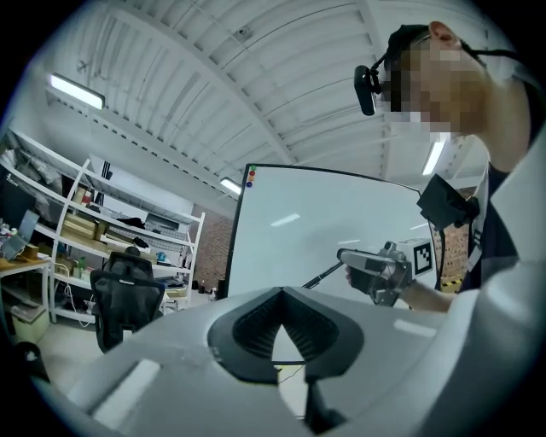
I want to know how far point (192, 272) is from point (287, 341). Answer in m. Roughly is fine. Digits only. 1.9
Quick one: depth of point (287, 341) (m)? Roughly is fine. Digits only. 0.4
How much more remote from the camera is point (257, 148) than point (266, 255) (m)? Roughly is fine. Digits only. 1.3
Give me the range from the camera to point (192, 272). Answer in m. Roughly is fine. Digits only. 1.7
